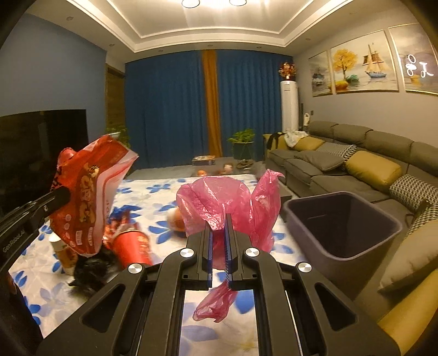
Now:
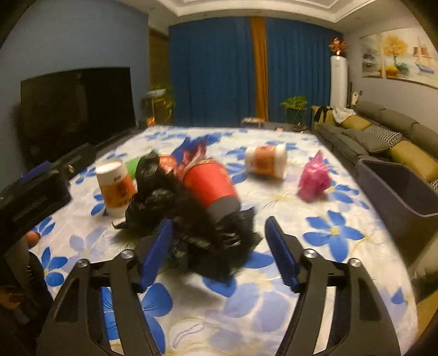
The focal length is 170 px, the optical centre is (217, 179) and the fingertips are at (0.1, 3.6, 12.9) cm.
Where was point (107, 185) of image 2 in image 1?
[58, 251]
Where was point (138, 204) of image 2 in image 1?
[78, 269]
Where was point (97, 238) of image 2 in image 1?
[59, 291]
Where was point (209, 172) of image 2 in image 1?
[129, 240]
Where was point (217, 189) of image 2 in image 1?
[133, 257]
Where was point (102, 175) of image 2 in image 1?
[53, 243]
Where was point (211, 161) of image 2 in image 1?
[132, 229]
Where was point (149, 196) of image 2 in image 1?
[85, 263]
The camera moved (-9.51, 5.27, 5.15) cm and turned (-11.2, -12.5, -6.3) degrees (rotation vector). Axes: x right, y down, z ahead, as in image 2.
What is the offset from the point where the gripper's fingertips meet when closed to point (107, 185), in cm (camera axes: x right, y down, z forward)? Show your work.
In image 1: (58, 251)
Lens distortion: too large to triangulate
Depth by eye ≈ 23.6 cm
Right of the camera ≈ -18.2 cm
Down from the camera ≈ 1.0 cm
Offset = (right, down, depth) - fingertips = (-18.2, 1.0, 23.6) - (0.1, 3.6, 12.9) = (-18.3, -2.6, 10.7) cm
Between the fingers? no
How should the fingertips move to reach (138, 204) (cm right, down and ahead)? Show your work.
In image 1: (78, 269)
Lens distortion: too large to triangulate
Depth by eye ≈ 20.1 cm
Right of the camera ≈ -10.3 cm
Down from the camera ≈ 3.3 cm
Offset = (right, down, depth) - fingertips = (-10.3, 3.3, 20.1) - (0.1, 3.6, 12.9) = (-10.4, -0.3, 7.2) cm
Between the fingers? no
